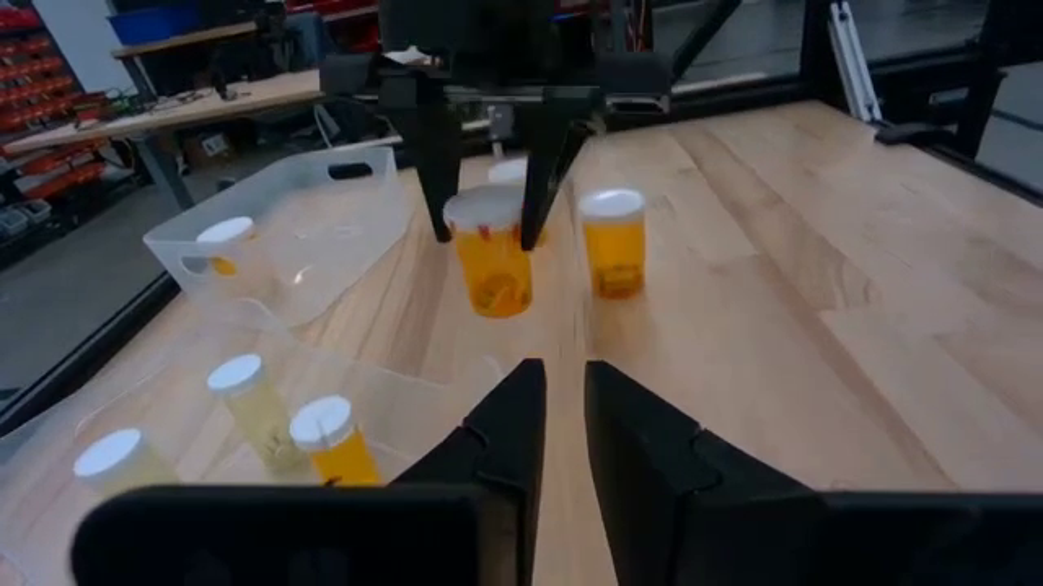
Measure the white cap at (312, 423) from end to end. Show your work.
Physical span ≈ 2.7 cm
Edges: (290, 423), (351, 423)
Apparent span = 351 − 290 = 61 px
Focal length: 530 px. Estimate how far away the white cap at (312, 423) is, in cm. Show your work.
Depth = focal length × physical span / apparent span = 530 × 2.7 / 61 = 23.5 cm
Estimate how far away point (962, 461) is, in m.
0.230
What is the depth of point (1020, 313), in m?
0.299
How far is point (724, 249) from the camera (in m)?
0.408
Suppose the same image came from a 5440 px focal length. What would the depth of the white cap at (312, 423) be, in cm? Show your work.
Depth = focal length × physical span / apparent span = 5440 × 2.7 / 61 = 240.8 cm
